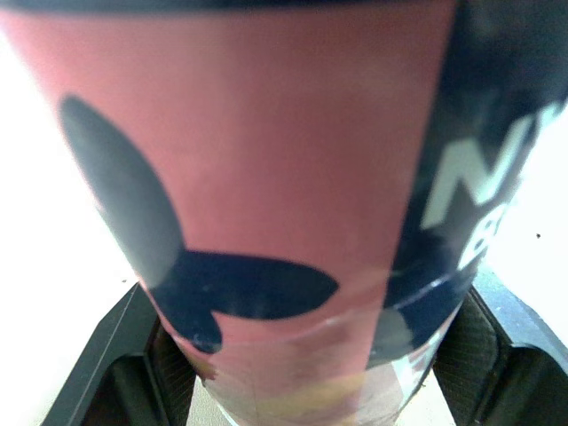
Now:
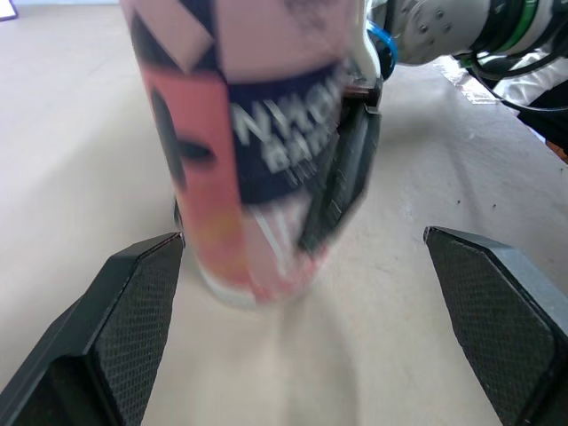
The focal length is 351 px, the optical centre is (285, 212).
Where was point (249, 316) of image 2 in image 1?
out of view
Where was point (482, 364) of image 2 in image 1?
on the gripper
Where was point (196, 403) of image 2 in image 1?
out of view
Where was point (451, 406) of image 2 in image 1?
out of view
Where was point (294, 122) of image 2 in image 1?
moved
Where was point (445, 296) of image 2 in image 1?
on the gripper
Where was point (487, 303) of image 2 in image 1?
on the gripper
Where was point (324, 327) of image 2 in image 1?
out of view
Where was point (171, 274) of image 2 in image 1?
on the gripper
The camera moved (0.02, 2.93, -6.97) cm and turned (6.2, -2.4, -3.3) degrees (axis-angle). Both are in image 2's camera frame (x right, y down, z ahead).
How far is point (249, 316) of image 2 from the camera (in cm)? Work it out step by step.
Same point in image 1: out of view, so can't triangulate
Depth by eye ≈ 13.9 cm
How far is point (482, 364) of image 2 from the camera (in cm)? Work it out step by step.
Same point in image 1: it moves with the camera, so can't triangulate
Depth by eye ≈ 7.5 cm
